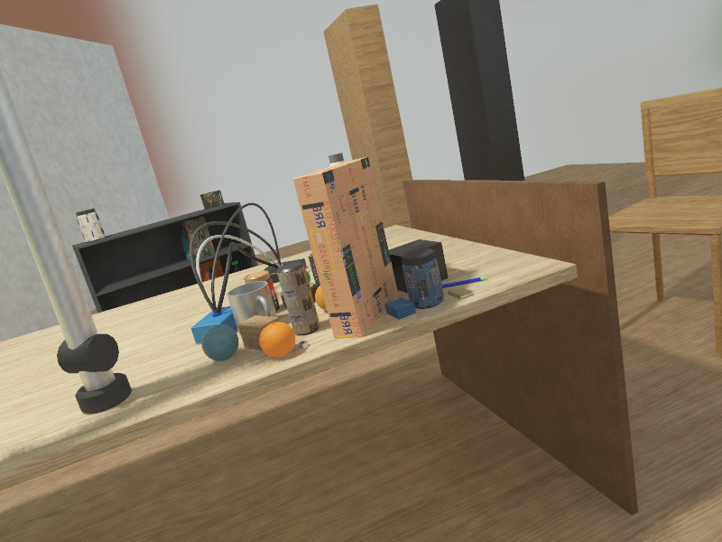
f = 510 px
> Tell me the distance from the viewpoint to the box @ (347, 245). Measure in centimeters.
Around 88.0 cm
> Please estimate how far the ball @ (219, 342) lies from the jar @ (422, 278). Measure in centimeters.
Around 38.6 cm
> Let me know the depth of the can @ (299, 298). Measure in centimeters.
Around 94.7 cm
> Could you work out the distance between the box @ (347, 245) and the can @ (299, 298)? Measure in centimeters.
Around 15.0 cm
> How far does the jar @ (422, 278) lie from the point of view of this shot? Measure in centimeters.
Around 93.7 cm
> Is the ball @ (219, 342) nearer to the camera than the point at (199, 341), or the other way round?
The ball @ (219, 342)
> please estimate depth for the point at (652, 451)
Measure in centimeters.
Around 136.3 cm
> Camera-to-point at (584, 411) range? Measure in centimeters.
Around 123.2 cm
